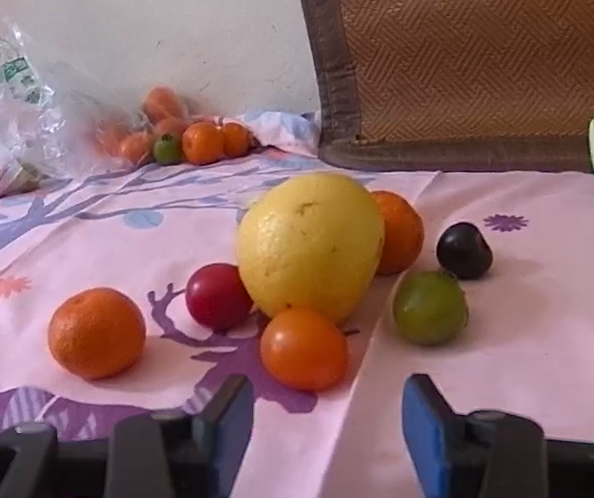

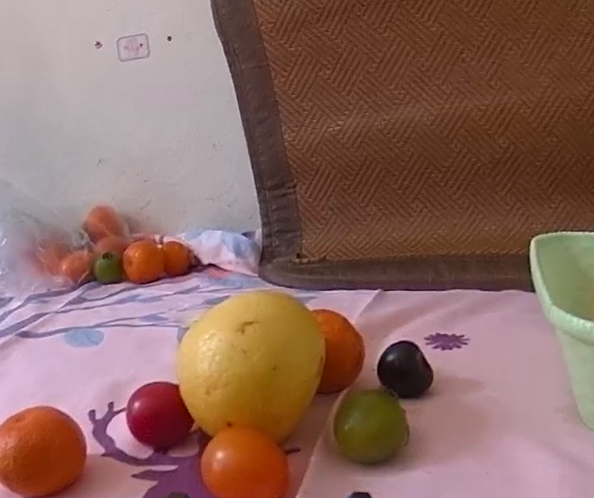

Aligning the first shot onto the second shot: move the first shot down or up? down
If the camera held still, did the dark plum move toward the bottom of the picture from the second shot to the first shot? no
